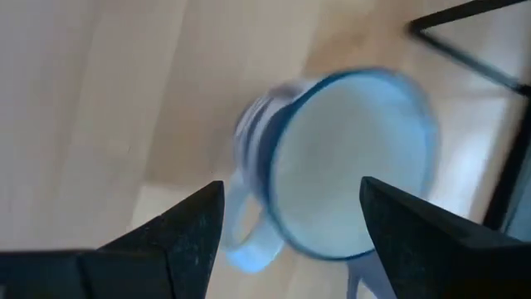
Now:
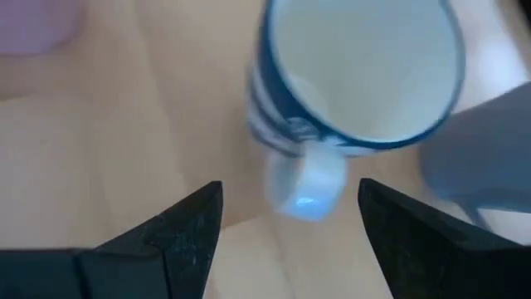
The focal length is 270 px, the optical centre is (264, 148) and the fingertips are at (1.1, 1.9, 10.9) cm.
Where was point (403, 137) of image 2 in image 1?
[334, 253]
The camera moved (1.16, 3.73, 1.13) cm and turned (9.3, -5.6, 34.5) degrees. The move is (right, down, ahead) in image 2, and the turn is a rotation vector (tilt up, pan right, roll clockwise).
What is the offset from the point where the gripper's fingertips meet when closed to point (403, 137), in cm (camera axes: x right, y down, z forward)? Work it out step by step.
Same point in image 1: (334, 253)
Lens distortion: small
Without the rotation = (334, 253) rotated by (-9.3, 5.6, -34.5) degrees = (434, 235)
Parallax in y = 235 − 137 = 98 px
Pixels from centre = 235 − 148 = 87 px
Depth = (focal length × move down − pixels from centre × move ahead) ÷ parallax = (270 × 3.73 − 87 × 1.13) ÷ 98 = (1007.1 − 98.31) ÷ 98 = 908.79 ÷ 98 = 9.3 cm
Right of the camera = (x − centre x) × depth ÷ focal length = (403 − 264) × 9.3 ÷ 270 = 4.8 cm
Down from the camera = (y − centre y) × depth ÷ focal length = (137 − 148) × 9.3 ÷ 270 = -0.4 cm
Offset = (right, down, depth) − fingertips = (4.8, -0.4, 9.3) − (1.1, 1.9, 10.9) = (3.7, -2.3, -1.6) cm
Is that point where the fingertips would close? no
